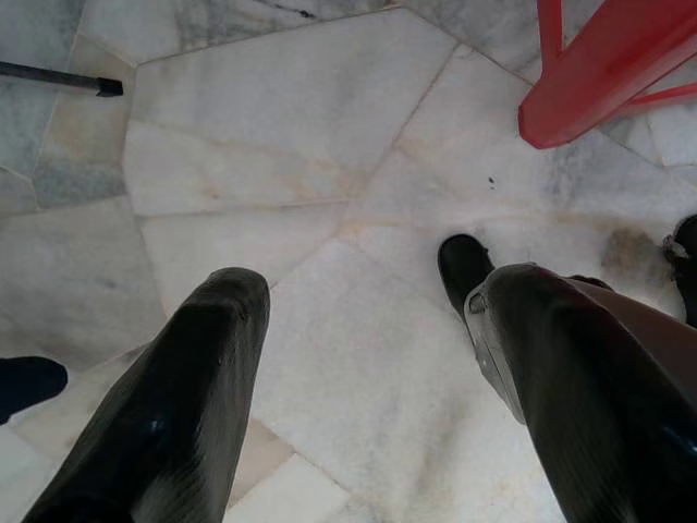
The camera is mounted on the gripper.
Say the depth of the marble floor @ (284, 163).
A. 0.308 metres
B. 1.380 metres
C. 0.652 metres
C

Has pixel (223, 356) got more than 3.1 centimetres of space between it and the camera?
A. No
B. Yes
B

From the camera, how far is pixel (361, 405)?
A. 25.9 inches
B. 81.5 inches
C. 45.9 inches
A

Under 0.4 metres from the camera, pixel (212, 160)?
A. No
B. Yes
A

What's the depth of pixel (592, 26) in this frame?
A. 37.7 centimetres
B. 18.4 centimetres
A

